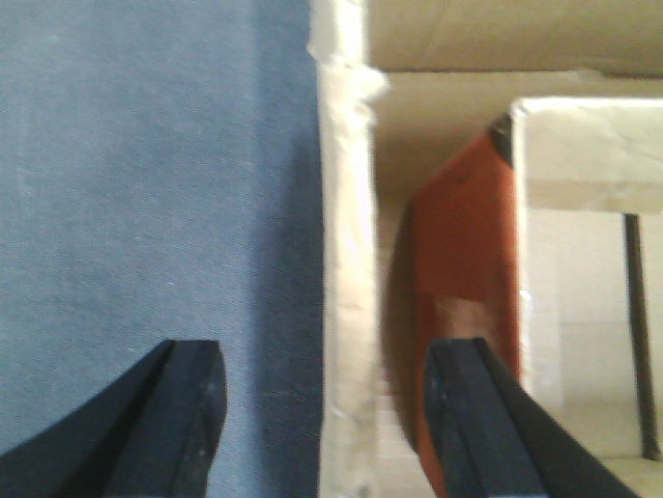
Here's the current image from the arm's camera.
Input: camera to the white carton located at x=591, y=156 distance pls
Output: The camera sees the white carton located at x=591, y=156 at a depth of 173 mm.
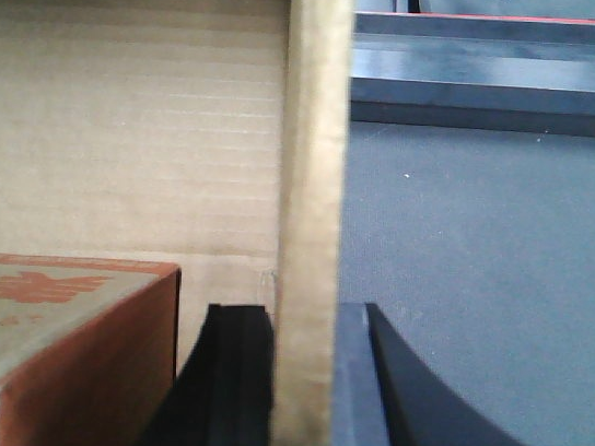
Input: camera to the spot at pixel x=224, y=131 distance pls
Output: The camera sees the spot at pixel x=224, y=131 at a depth of 255 mm.
